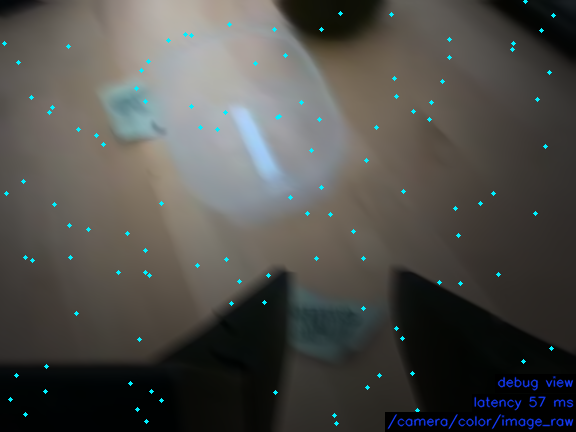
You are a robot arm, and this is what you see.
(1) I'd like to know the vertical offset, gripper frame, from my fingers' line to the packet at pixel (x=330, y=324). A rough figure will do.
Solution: 6 cm down in the wrist view.
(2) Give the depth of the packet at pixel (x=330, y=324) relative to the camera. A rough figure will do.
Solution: I'd estimate 19 cm.
